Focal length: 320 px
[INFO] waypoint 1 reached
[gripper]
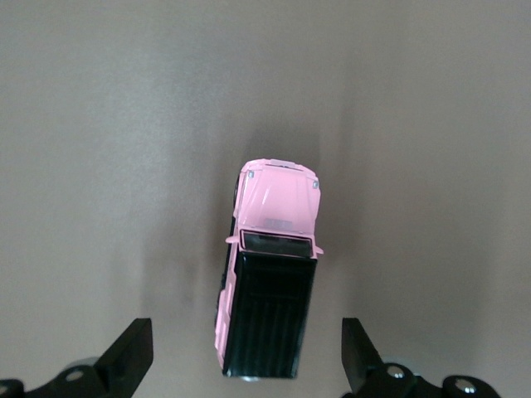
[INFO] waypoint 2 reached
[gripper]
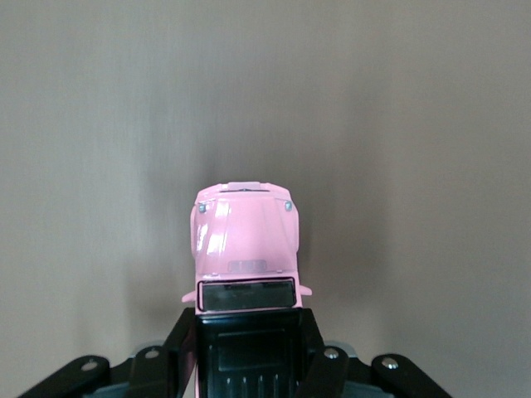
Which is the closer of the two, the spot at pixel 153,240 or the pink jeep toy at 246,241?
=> The pink jeep toy at 246,241 is closer.
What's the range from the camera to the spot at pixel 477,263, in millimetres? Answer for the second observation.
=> That's 191mm.
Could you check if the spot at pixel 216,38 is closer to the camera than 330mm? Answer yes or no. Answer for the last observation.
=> Yes.
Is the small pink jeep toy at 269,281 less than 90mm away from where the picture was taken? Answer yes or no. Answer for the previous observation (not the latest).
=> No.
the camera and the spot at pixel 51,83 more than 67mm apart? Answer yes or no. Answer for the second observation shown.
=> Yes.
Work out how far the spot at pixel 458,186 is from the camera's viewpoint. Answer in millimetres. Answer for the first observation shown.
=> Its depth is about 237mm.
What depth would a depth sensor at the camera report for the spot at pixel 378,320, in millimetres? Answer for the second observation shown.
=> Depth: 184mm.
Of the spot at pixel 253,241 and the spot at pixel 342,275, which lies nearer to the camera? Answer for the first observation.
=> The closer one is the spot at pixel 253,241.
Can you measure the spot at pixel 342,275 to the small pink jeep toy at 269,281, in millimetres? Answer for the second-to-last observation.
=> Straight line: 81mm.
